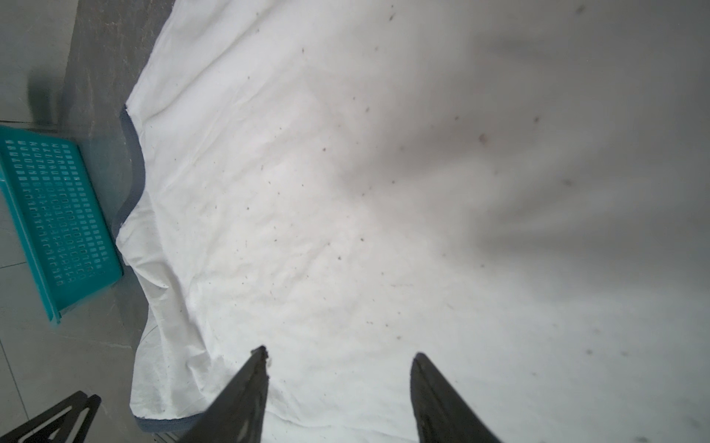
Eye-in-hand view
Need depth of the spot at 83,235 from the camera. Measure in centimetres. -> 46.5 cm
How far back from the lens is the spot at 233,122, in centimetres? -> 20.9 cm
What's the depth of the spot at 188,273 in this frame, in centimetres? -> 32.0 cm
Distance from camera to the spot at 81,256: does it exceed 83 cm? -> nope
